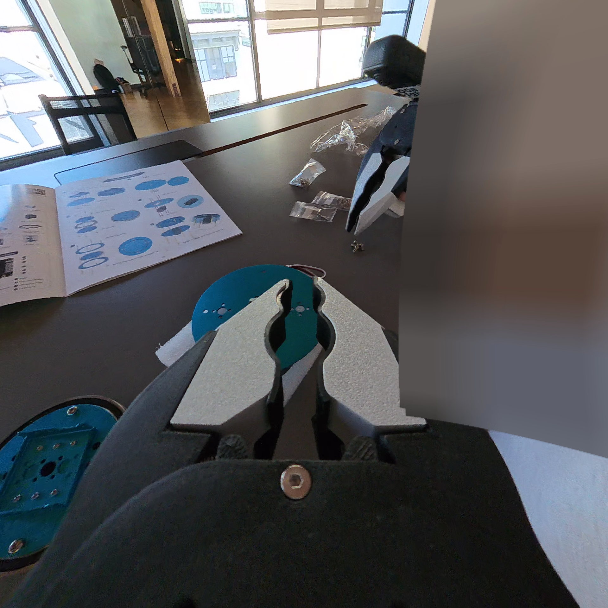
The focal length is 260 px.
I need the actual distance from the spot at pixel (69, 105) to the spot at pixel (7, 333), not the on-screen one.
Around 2167 millimetres
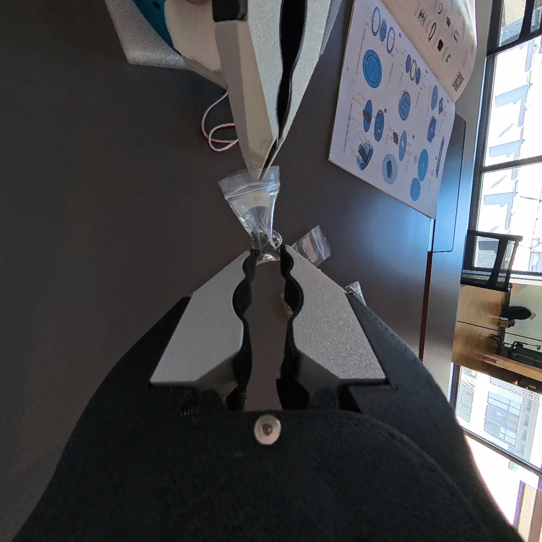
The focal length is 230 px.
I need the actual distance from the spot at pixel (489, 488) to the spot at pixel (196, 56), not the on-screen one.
Around 4843 millimetres
